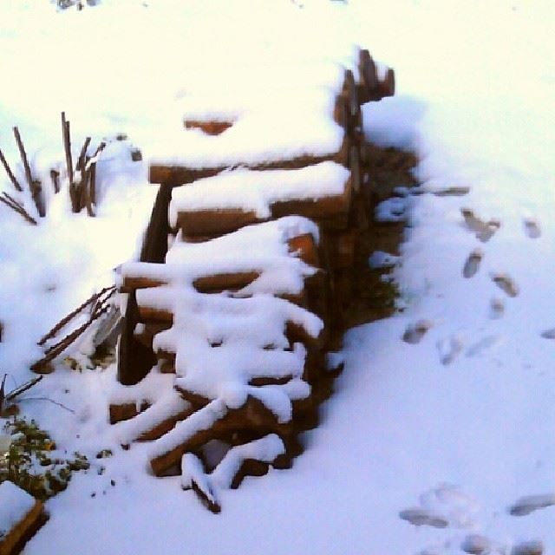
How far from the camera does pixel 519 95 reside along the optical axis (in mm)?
5023

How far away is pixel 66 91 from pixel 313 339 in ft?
11.8

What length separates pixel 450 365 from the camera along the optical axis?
3.08 meters

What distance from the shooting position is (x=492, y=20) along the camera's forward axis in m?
6.32

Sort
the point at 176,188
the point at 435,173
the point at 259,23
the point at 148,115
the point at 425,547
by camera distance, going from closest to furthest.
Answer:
the point at 425,547 → the point at 176,188 → the point at 435,173 → the point at 148,115 → the point at 259,23

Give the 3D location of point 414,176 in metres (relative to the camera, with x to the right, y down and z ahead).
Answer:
(0.80, -0.59, 4.23)

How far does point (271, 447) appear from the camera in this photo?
2674 millimetres

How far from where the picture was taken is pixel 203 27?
646 cm

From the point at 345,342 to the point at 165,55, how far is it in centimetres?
372

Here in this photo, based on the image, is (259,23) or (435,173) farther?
(259,23)

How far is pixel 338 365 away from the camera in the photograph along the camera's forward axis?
10.2 feet

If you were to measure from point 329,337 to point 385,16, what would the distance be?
429 centimetres

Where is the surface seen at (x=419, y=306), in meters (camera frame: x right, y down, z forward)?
(0.67, 0.14, 3.41)

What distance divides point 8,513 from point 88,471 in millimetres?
412

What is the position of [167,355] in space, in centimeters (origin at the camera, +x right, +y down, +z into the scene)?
(-44, 31, 289)

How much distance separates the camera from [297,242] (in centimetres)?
298

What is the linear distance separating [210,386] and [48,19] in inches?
207

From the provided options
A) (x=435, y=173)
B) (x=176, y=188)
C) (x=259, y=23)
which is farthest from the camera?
(x=259, y=23)

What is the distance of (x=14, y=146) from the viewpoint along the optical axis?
4.87 m

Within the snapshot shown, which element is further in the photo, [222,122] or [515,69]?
[515,69]

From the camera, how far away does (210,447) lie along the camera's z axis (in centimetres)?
279

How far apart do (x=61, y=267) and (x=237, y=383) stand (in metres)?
1.74
